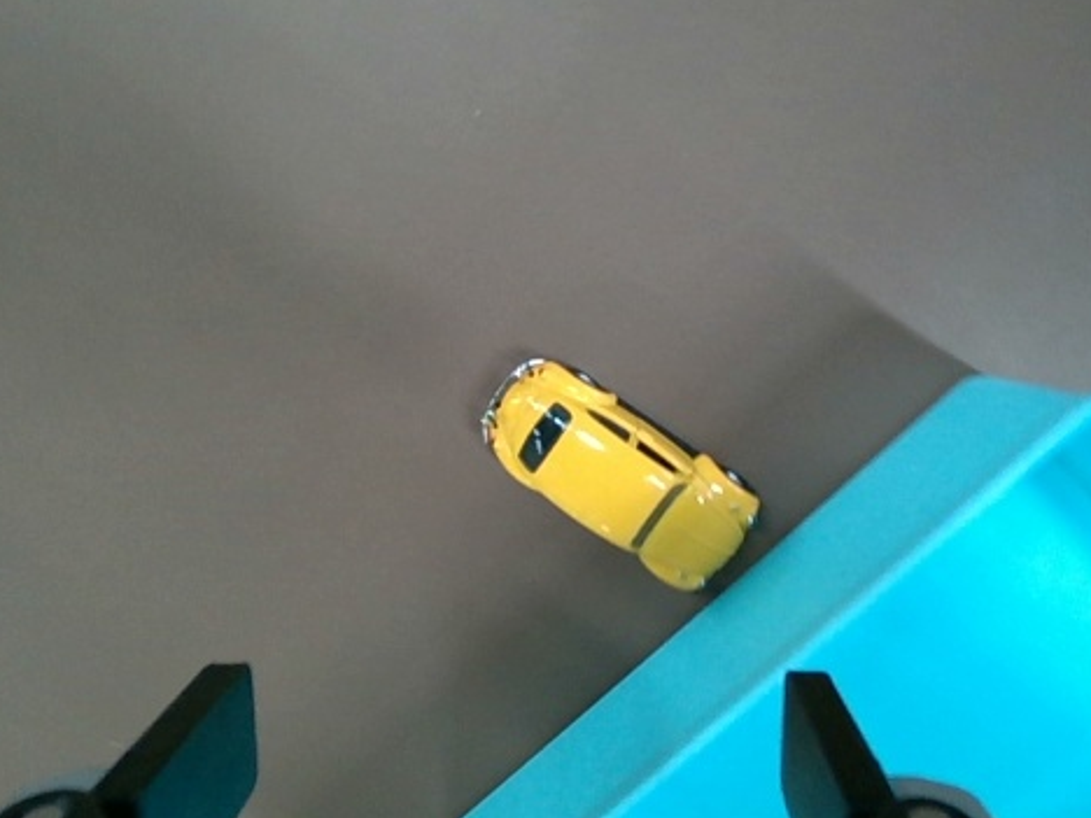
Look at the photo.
If the robot picked up the turquoise bin seen at (1054, 621), would it need to carry it left or right to reach the yellow beetle car?
Answer: left
Which direction on screen, down or up, brings the yellow beetle car to the turquoise bin seen at (1054, 621)?
Answer: down
Looking at the gripper camera image, is the yellow beetle car wider than 2.6 centimetres? Yes or no?
Answer: Yes.
